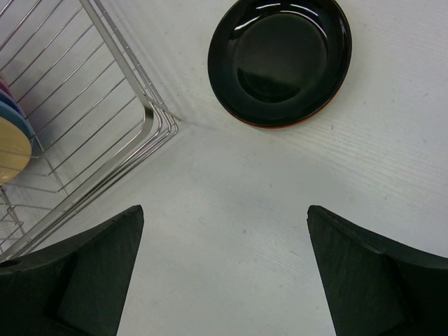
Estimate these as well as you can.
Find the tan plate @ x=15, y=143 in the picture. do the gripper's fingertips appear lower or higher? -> lower
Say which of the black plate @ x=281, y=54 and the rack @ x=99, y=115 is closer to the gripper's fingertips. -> the black plate
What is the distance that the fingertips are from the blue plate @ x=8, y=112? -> 35.2 centimetres
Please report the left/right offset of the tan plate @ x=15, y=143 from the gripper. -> 27.4 centimetres left
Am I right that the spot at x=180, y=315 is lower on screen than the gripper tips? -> yes
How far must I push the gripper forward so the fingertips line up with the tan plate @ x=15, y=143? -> 18.3 centimetres
